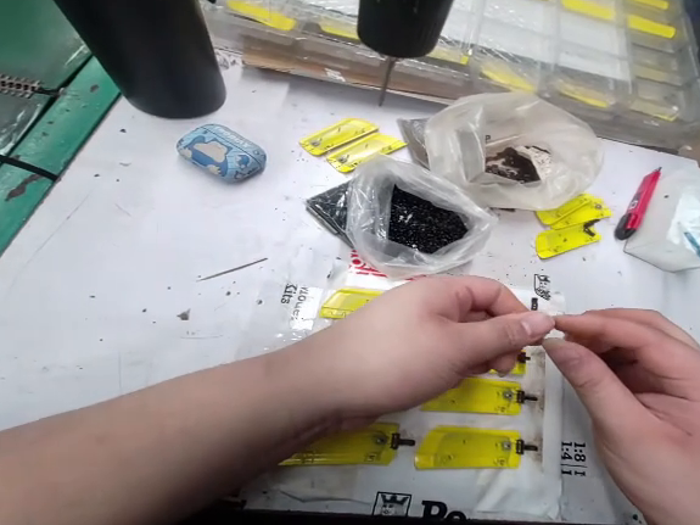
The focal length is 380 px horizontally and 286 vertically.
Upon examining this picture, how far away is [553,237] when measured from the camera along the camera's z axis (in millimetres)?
338

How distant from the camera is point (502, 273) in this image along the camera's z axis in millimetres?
325

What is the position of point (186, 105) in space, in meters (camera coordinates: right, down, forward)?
(-0.137, -0.177, 0.330)

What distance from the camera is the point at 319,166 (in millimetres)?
339

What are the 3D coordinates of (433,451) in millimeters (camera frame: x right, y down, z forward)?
(59, 172, 274)

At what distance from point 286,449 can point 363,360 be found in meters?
0.07

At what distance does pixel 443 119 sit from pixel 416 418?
309mm

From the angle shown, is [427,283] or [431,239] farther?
[431,239]

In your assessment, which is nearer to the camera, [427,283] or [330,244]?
[427,283]

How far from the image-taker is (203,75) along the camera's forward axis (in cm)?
31.0

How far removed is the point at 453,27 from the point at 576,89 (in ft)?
0.50

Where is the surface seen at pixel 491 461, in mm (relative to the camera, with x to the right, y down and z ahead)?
(100, 184, 274)

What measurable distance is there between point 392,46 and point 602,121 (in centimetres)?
36.2

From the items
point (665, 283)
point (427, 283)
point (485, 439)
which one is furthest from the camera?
point (665, 283)

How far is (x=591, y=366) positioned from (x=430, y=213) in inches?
7.54

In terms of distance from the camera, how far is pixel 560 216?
0.34 meters

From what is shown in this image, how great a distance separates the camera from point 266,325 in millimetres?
292

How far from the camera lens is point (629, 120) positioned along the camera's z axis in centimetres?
37.1

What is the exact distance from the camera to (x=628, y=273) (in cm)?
33.6

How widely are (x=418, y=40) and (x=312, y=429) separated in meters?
0.23

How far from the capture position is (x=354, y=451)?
26.8 centimetres

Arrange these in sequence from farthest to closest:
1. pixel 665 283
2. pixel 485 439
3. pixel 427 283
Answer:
pixel 665 283
pixel 485 439
pixel 427 283
